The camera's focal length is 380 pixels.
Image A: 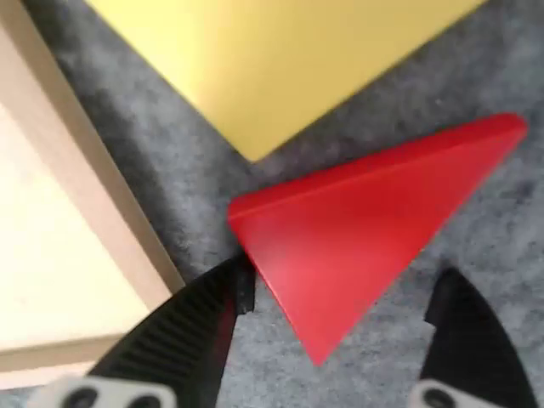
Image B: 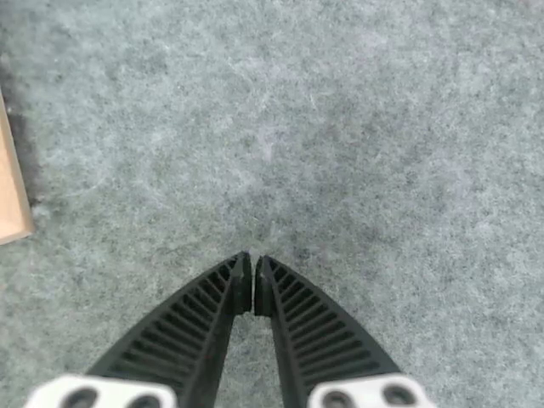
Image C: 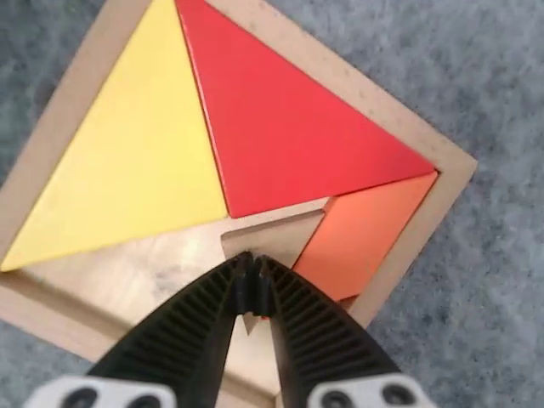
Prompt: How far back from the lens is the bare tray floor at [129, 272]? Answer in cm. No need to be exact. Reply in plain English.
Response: Estimated at 13 centimeters.

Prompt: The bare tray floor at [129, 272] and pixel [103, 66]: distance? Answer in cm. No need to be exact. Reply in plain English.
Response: Somewhere around 7 centimeters.

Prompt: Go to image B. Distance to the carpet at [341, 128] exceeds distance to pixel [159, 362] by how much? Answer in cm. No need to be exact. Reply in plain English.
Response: By about 10 centimeters.

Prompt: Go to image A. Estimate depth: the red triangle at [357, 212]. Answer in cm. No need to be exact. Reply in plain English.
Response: Roughly 9 centimeters from the viewpoint.

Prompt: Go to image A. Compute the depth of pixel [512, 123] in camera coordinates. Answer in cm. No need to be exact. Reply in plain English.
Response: The camera is 8 centimeters from pixel [512, 123].

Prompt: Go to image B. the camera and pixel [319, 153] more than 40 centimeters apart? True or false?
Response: False.

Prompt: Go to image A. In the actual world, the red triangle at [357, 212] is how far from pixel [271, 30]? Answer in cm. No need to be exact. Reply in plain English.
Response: approx 5 centimeters

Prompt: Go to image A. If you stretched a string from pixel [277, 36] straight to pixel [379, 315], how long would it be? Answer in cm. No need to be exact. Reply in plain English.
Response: Close to 10 centimeters.

